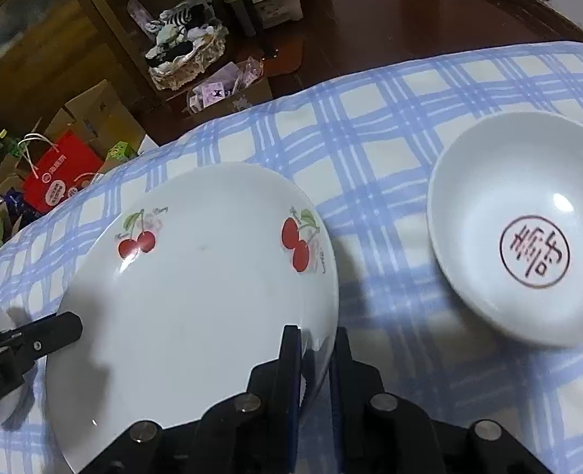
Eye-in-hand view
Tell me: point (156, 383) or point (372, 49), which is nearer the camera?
Point (156, 383)
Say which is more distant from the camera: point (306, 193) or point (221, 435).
Point (306, 193)
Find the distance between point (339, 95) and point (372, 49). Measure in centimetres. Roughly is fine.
99 cm
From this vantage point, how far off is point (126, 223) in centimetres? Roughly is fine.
20 cm
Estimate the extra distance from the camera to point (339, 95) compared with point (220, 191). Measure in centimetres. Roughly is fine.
5 cm
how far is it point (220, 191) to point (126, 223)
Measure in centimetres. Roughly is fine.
7 cm
